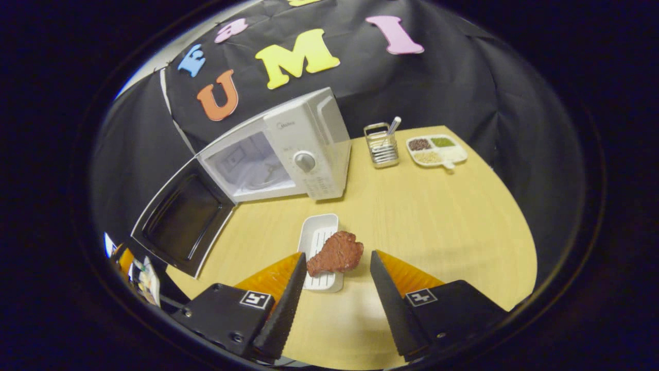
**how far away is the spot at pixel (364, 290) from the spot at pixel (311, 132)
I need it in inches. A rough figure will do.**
Just about 12 in.

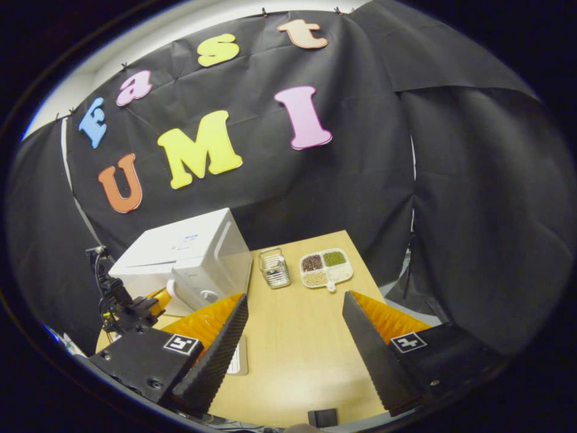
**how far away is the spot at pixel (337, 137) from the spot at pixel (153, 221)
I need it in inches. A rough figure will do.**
Just about 38 in.

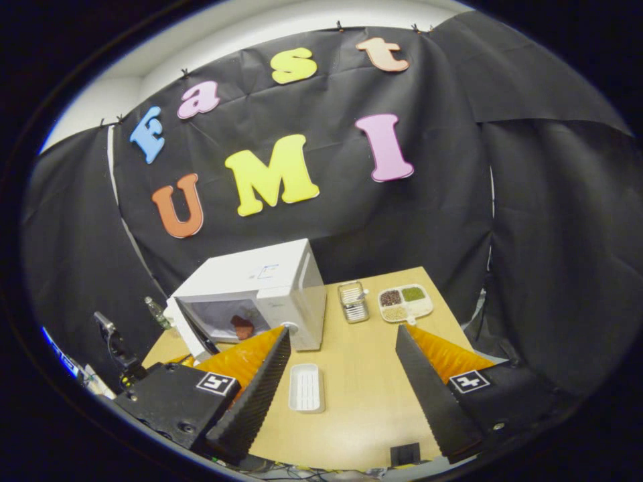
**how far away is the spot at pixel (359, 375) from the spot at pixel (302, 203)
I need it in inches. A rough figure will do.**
Just about 28 in.

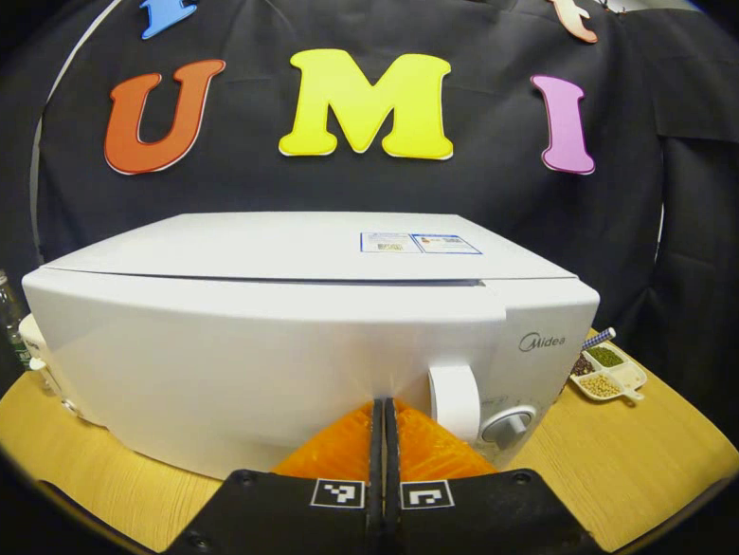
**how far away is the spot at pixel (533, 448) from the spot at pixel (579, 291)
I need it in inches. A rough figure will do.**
Just about 10 in.

